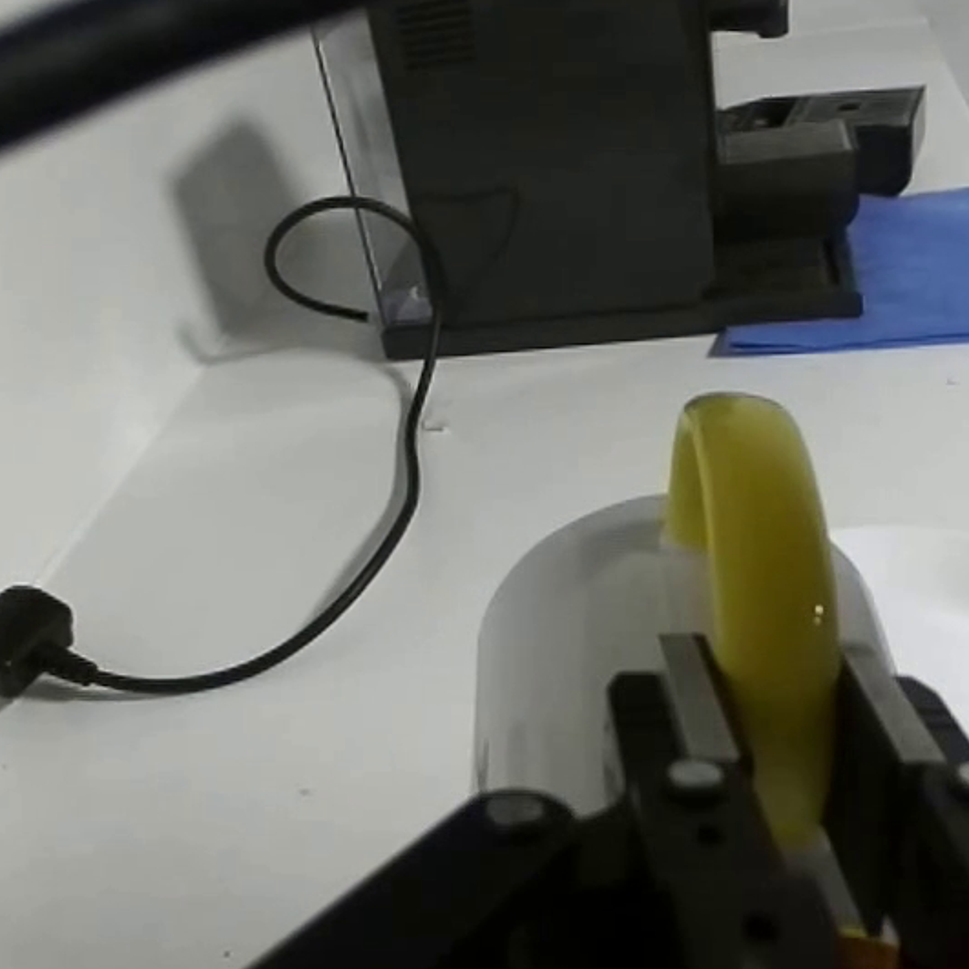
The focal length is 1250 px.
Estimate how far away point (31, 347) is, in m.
0.690
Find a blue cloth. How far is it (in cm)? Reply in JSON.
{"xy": [948, 283], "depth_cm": 80.4}
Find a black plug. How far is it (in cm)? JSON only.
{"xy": [15, 639], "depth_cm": 57.5}
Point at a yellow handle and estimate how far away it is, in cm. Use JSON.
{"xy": [745, 502], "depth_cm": 15.7}
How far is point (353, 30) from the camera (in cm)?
72.1
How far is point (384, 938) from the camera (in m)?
0.103
